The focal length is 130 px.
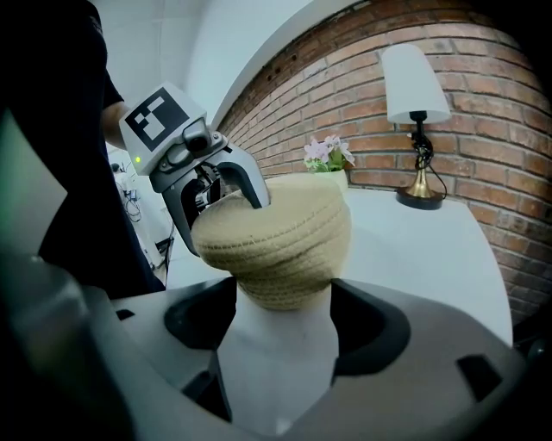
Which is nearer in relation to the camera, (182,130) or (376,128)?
(182,130)

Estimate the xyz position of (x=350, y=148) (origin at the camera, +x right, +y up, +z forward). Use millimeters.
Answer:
(266, 257, 414)

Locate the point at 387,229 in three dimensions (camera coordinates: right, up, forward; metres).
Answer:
(0.200, -0.021, 0.198)

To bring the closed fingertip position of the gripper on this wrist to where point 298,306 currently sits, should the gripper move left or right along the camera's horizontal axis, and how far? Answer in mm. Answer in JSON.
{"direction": "right", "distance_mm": 26}

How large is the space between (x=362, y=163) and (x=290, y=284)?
0.495 meters

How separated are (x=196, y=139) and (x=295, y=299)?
180 millimetres

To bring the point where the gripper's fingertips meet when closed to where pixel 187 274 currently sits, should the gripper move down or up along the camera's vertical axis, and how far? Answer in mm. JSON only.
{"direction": "down", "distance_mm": 48}

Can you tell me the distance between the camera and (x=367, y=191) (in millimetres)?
395

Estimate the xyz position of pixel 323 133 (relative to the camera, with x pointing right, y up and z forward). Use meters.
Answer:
(0.183, 0.352, 0.469)

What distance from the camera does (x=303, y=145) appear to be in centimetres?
57.2

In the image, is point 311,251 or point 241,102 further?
point 241,102

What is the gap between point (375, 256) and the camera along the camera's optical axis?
0.514 feet

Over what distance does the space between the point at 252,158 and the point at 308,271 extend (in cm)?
14.2

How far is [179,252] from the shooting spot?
26.9 centimetres

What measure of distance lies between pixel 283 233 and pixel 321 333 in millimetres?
104

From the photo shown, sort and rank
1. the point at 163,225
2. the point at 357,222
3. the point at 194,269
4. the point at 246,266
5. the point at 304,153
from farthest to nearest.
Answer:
the point at 163,225 > the point at 304,153 > the point at 357,222 > the point at 194,269 > the point at 246,266

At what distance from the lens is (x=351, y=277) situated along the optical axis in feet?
0.458

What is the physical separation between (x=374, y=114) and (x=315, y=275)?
510 millimetres

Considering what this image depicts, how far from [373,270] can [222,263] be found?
0.173m

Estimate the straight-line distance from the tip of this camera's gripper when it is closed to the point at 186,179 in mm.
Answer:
143

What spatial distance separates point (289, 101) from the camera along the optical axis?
507 mm

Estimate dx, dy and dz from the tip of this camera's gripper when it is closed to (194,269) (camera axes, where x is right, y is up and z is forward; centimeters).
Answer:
(-14.7, -4.1, 9.9)

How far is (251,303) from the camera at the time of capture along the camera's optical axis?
0.450ft

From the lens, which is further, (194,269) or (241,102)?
(241,102)

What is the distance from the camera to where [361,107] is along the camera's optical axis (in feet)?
1.021

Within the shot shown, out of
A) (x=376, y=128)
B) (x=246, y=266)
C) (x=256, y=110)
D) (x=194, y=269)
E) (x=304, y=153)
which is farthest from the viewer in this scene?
(x=256, y=110)

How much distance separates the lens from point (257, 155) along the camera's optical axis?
0.900 m
